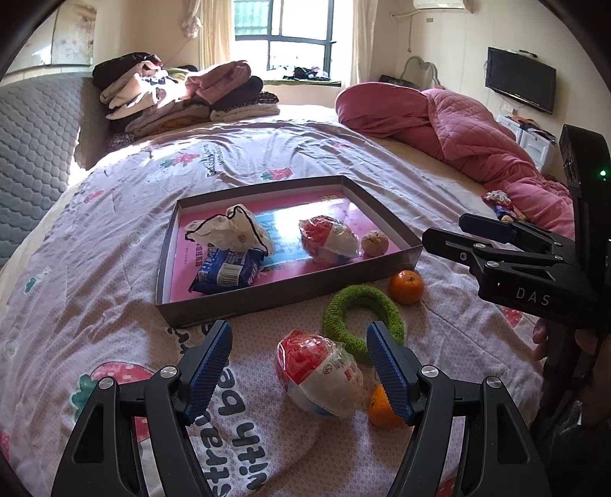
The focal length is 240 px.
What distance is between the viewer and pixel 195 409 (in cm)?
6.5

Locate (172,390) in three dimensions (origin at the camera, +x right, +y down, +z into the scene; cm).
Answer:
(-4.7, 4.6, 6.7)

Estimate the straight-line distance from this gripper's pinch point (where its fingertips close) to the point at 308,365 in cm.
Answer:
3.1

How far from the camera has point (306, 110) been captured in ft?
4.059

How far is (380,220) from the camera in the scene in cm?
33.6

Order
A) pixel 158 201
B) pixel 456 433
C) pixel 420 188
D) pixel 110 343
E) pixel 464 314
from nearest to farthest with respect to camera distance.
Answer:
pixel 456 433 < pixel 110 343 < pixel 464 314 < pixel 158 201 < pixel 420 188

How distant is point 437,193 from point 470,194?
6.92 inches

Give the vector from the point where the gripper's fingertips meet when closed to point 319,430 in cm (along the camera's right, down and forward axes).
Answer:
(1.4, 9.2, 1.4)

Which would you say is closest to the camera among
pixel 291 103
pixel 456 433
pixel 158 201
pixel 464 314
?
pixel 456 433

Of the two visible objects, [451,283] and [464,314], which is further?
[451,283]

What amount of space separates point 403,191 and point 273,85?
2.688 m

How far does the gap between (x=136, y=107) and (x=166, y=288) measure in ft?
3.929

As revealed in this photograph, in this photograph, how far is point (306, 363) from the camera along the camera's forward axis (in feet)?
0.457

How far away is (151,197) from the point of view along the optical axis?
1.310 ft

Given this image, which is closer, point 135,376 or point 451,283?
point 135,376

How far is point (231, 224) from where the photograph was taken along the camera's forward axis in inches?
9.36

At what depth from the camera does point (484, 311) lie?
0.716 feet

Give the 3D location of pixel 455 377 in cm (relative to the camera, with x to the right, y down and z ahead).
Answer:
(14.9, 11.1, 17.3)

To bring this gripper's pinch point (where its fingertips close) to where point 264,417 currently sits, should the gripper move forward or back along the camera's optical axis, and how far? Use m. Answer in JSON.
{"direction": "forward", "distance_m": 0.022}

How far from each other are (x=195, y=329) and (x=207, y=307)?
27mm

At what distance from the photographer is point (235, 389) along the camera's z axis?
164mm

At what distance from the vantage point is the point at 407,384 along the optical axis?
0.070 m

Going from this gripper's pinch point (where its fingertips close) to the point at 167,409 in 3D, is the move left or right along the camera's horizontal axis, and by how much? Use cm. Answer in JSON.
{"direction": "left", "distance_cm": 4.2}

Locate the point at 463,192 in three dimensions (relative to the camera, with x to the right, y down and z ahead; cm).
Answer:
(42.9, -18.5, 49.9)

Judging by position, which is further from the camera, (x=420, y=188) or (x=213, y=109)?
(x=213, y=109)

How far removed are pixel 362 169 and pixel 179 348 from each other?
0.516 meters

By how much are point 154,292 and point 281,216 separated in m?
0.211
